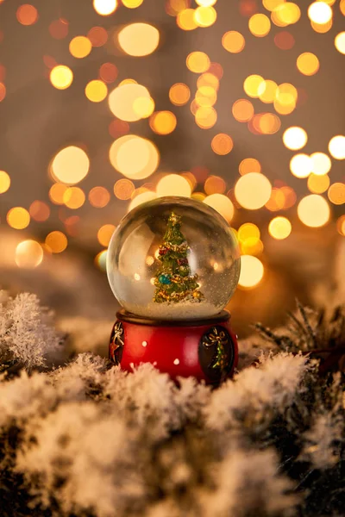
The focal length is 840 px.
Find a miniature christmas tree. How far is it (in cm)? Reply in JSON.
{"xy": [175, 267], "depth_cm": 40.2}
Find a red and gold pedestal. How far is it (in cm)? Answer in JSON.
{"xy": [176, 345], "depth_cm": 39.8}
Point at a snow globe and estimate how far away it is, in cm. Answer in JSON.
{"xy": [174, 289], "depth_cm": 40.2}
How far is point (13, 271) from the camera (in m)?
0.602
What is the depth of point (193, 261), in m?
0.405
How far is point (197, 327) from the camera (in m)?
0.402
